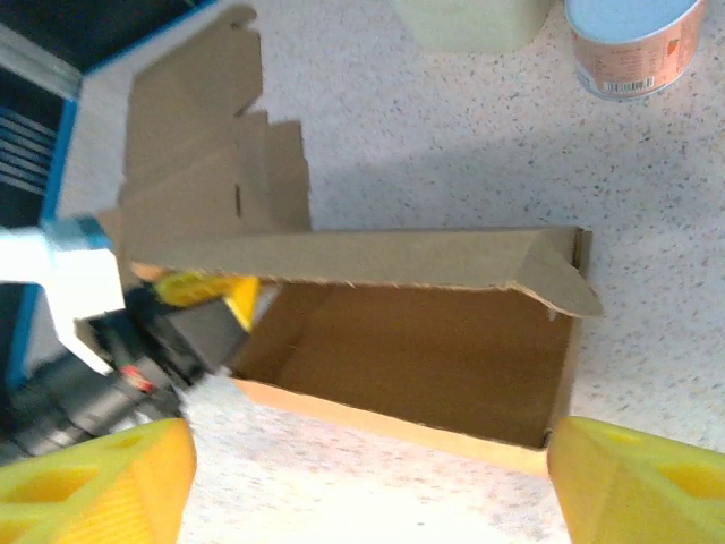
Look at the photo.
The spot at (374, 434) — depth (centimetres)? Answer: It's about 34.4 centimetres away.
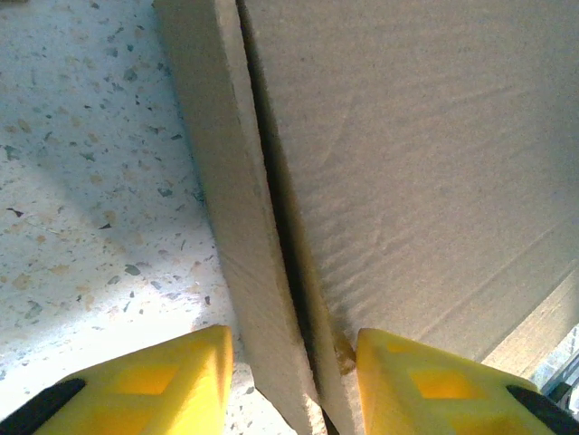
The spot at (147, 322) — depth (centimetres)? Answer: It's about 11.6 centimetres away.
